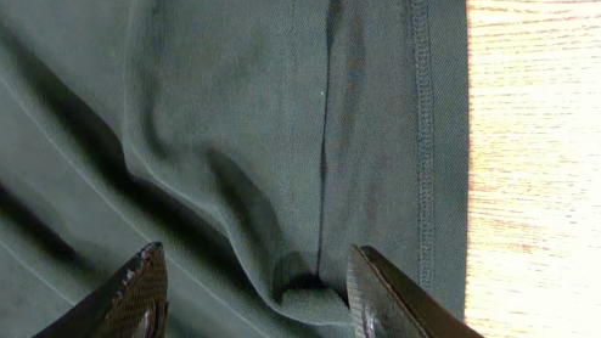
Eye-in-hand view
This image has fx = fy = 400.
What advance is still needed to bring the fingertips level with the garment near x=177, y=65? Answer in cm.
Approximately 12.1cm.
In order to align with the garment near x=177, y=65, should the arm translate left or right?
Left, as far as I can tell.
